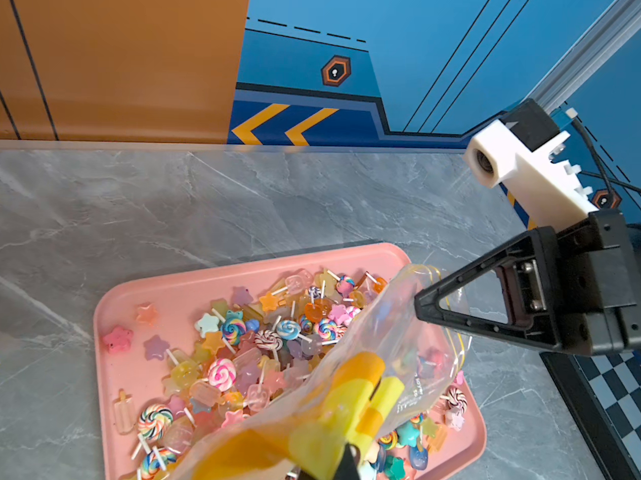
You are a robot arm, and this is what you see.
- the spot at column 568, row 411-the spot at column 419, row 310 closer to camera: The spot at column 419, row 310
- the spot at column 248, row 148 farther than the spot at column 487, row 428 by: 4 inches
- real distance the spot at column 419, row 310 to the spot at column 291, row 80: 14 inches
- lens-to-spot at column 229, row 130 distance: 20 inches
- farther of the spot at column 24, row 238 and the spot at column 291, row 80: The spot at column 291, row 80
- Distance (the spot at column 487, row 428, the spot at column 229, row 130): 20 inches
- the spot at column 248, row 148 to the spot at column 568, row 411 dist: 23 inches
